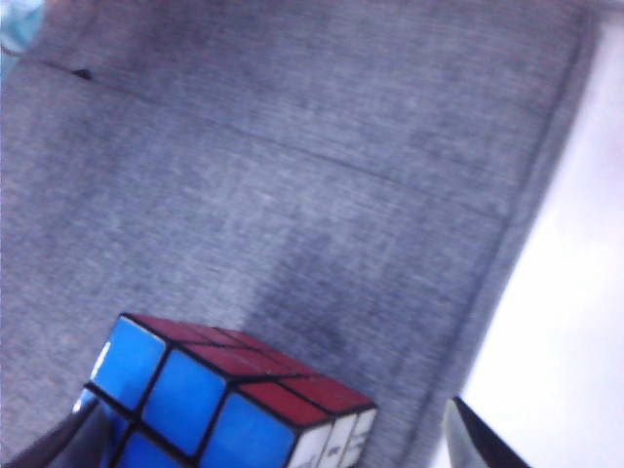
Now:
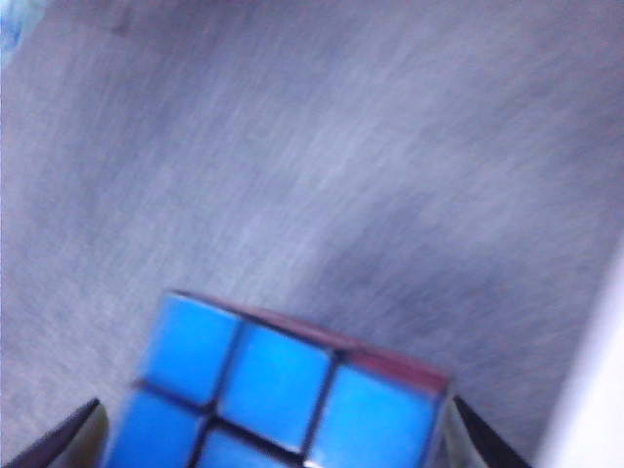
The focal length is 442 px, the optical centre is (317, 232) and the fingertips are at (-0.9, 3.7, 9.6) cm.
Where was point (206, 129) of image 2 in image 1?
[156, 163]
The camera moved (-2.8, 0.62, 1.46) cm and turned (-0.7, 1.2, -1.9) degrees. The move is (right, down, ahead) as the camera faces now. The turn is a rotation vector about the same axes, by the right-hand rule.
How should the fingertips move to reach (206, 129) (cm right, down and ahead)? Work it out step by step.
Same point in image 1: (156, 163)
Lens distortion: small
With the camera's turn undone = (156, 163) rotated by (0.7, -1.2, 1.9) degrees = (148, 151)
Shift in x = 148 - 206 = -58 px
Pixels from centre = 148 - 317 = -169 px
Depth = (focal length * move right - pixels from centre * move ahead) / shift = (442 * (-2.8) - (-169) * 1.46) / (-58) = (-1237.6 - (-246.74)) / (-58) = -990.86 / (-58) = 17.1 cm
Right of the camera = (x - centre x) * depth / focal length = (206 - 317) * 17.1 / 442 = -4.3 cm
Down from the camera = (y - centre y) * depth / focal length = (129 - 232) * 17.1 / 442 = -4.0 cm
Offset = (right, down, depth) - fingertips = (-4.3, -4.0, 17.1) - (-0.9, 3.7, 9.6) = (-3.4, -7.7, 7.5) cm
Is that point where the fingertips would close? no
